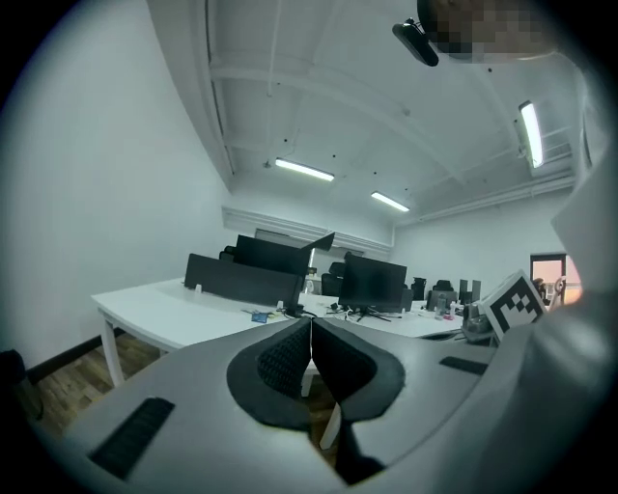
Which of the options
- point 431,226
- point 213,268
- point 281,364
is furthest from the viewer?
point 431,226

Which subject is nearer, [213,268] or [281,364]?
[281,364]

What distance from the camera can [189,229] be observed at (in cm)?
200.2

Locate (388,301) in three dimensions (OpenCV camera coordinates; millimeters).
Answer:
(641, 461, 1060)

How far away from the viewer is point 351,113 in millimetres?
1872

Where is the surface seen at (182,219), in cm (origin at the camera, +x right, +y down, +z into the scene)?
(-190.2, -38.2, 174.6)

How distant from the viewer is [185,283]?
819 millimetres

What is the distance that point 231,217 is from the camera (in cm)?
377.0

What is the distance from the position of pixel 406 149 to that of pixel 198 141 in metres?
3.608

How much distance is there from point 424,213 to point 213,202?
540.0cm

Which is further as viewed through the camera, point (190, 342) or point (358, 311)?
point (358, 311)

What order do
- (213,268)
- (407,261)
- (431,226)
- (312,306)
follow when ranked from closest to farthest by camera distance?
(213,268), (312,306), (431,226), (407,261)

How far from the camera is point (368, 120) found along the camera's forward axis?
1.909 metres

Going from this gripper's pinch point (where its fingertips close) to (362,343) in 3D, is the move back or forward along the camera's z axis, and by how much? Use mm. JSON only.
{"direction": "back", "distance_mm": 44}

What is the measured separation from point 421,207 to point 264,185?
15.116 ft

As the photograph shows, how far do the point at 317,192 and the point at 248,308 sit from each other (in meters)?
3.917

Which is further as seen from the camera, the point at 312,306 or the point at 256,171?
the point at 256,171

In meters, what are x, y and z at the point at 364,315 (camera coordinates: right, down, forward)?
(0.435, 0.566, 1.054)

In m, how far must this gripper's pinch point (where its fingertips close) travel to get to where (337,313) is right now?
1.102

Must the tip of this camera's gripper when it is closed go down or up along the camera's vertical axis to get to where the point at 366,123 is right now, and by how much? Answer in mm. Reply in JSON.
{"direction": "up", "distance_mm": 2153}

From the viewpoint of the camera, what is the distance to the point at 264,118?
2.200m

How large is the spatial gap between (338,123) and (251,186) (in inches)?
110.25

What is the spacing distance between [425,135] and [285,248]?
9.673ft

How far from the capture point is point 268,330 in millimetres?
82

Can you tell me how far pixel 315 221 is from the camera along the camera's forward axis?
408.0 centimetres

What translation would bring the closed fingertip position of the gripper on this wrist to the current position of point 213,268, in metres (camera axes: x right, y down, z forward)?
(-0.661, 0.108, 0.773)

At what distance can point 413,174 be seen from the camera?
2.739 m
